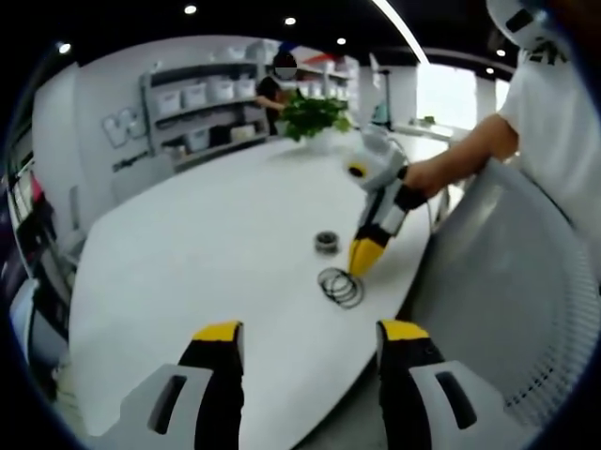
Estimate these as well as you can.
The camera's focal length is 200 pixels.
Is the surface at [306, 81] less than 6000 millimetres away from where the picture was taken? yes
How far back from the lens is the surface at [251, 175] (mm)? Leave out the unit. 714
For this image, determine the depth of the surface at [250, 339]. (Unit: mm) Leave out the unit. 203
